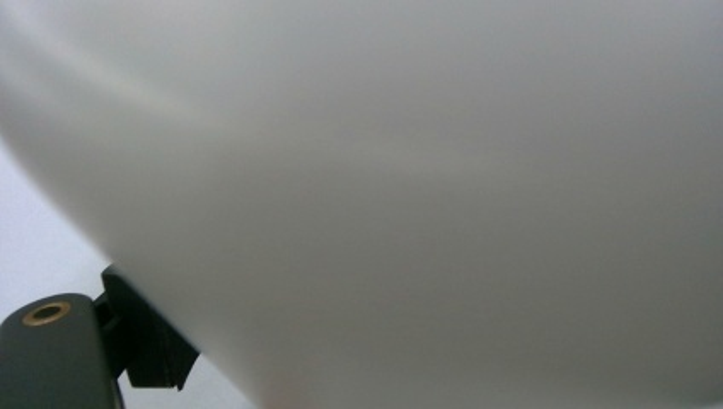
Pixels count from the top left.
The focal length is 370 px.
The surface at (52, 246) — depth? 15.9 cm
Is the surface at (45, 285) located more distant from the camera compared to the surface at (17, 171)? No
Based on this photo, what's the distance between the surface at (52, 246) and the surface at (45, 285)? 1.8 cm
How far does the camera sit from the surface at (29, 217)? 16.7 cm
